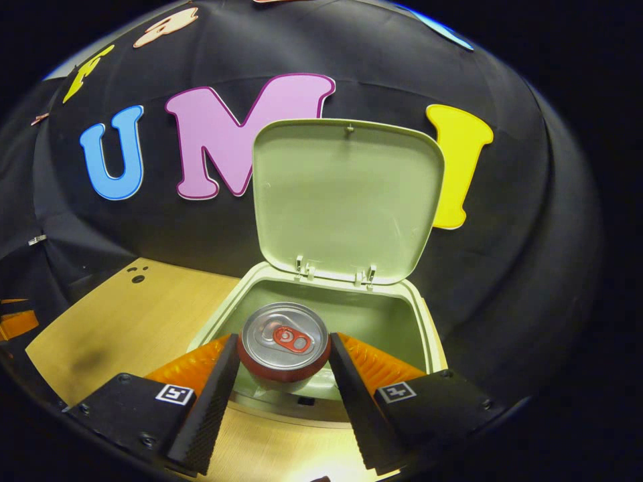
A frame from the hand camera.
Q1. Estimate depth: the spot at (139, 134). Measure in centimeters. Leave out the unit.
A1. 30.9

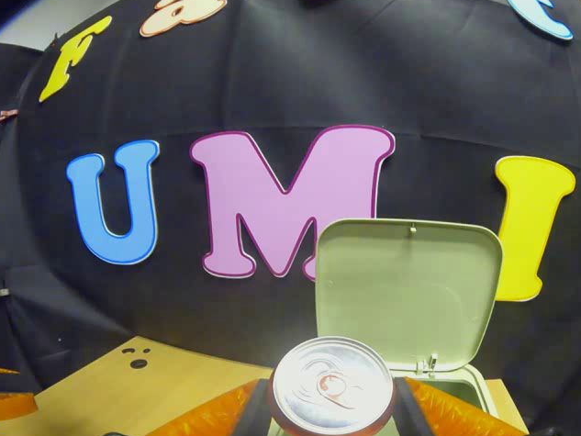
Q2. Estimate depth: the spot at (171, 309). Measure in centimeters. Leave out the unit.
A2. 64.0

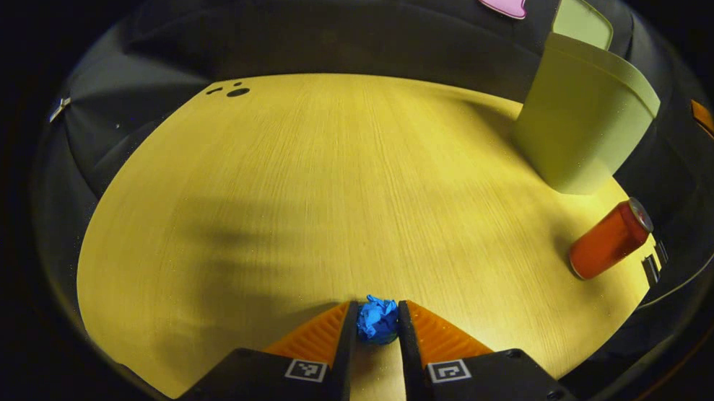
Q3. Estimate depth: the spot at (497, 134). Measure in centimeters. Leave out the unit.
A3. 36.0

